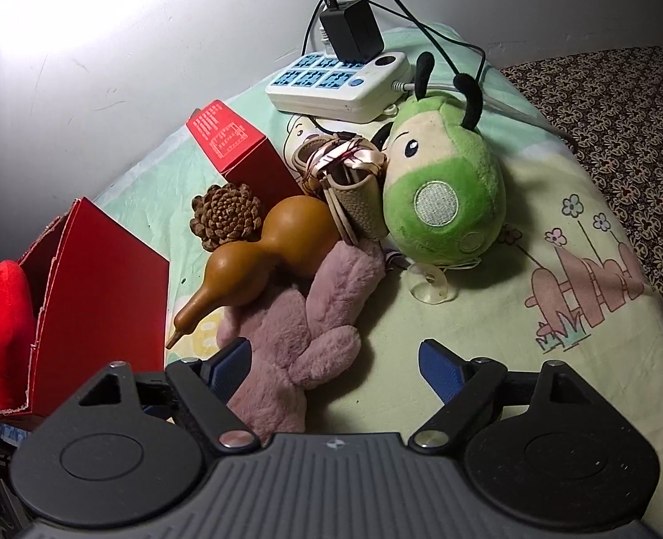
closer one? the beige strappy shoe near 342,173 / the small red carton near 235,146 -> beige strappy shoe
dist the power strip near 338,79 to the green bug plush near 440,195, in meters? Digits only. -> 0.212
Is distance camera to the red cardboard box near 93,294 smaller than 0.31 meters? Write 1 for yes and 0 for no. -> 1
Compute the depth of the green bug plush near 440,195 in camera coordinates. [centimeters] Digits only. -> 15.7
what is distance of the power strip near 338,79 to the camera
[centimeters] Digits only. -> 29.5
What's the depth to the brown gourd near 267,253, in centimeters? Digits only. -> 20.2
